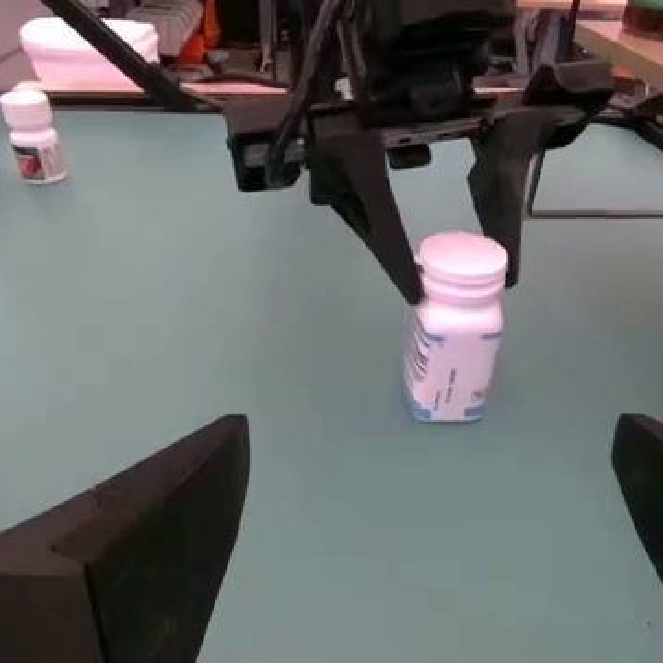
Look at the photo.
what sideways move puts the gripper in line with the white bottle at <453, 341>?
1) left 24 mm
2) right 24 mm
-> 2
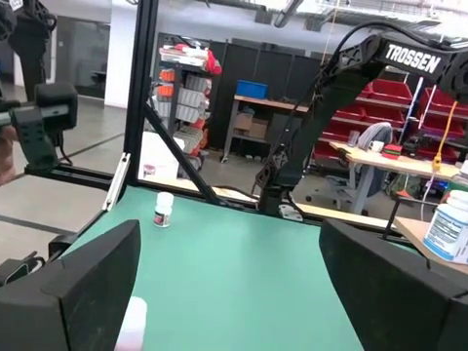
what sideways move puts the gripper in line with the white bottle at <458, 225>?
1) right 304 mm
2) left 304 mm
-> 1
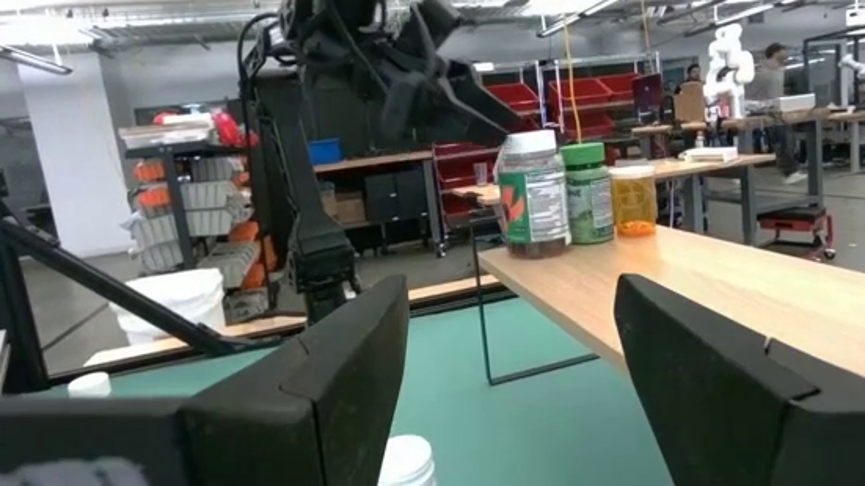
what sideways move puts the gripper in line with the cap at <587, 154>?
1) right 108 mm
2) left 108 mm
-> 1
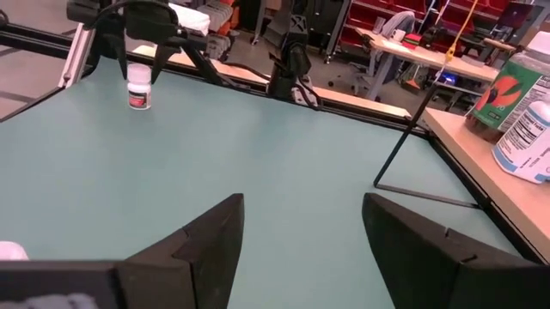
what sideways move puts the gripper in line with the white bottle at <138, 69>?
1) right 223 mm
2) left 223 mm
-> 2
